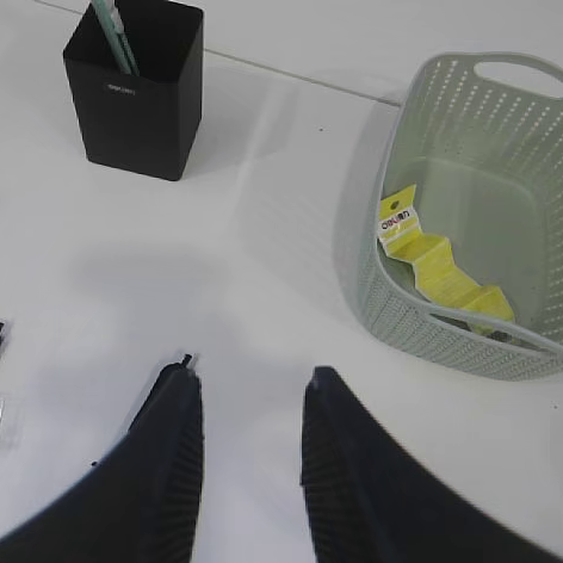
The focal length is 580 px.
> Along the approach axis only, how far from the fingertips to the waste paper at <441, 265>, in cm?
28
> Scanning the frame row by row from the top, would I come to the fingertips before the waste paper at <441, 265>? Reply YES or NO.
NO
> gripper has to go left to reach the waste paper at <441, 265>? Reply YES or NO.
NO
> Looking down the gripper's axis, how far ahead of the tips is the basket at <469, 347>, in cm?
19
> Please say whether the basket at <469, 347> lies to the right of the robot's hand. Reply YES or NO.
YES
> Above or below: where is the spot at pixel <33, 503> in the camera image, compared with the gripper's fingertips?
below
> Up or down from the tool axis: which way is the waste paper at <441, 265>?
down
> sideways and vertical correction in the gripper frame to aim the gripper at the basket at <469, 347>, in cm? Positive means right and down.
13, 11
